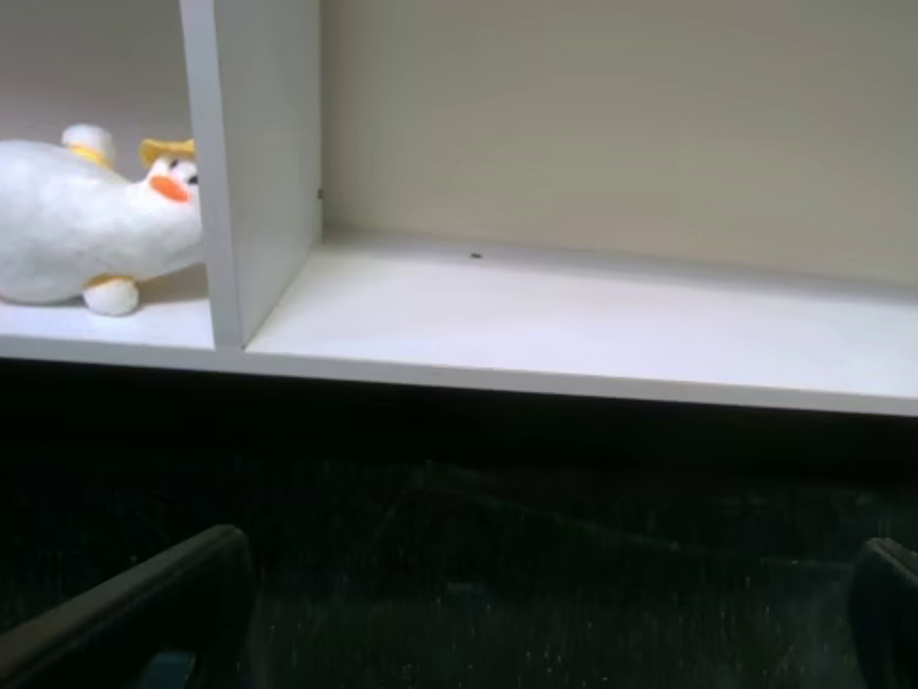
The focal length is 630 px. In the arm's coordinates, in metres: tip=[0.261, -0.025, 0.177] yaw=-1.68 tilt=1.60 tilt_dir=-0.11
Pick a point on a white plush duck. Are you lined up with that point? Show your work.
White plush duck: pixel (67, 230)
Where the gripper would land if it went straight down: below the image
Gap right in the image ~ -0.229 m
Gap up in the image ~ 0.206 m
Image right, in the arm's axes = (cos(yaw), sin(yaw)) = (cos(-1.68), sin(-1.68)) = (-0.109, -0.994)
Image up, in the arm's axes = (-sin(yaw), cos(yaw)) = (0.994, -0.109)
Move = gap right * image right + gap up * image up = -0.229 * (-0.109, -0.994) + 0.206 * (0.994, -0.109) = (0.230, 0.205) m
New position = tip + move = (0.261, -0.025) + (0.230, 0.205) = (0.491, 0.180) m
Length of the move = sqrt(0.230**2 + 0.205**2) = 0.308 m
Lined up (within 0.02 m)? 0.308 >= 0.02, so no
